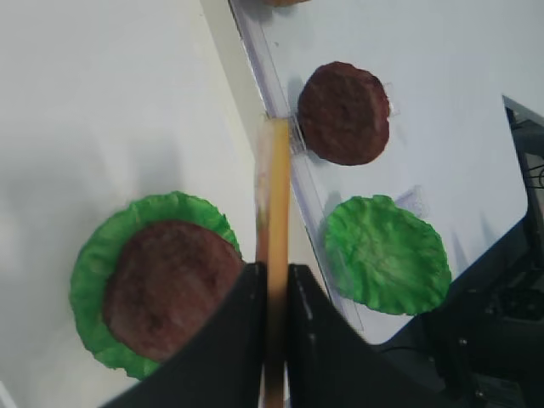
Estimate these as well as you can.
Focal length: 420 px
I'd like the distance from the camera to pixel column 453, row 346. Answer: 47.4cm
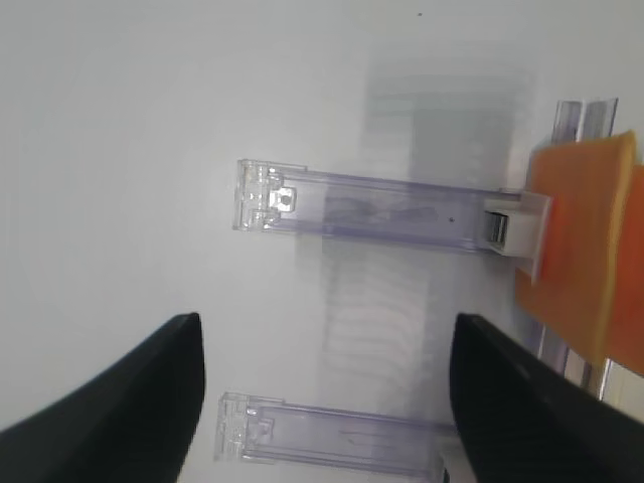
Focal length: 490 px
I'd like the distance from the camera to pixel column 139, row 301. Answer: 29.0cm
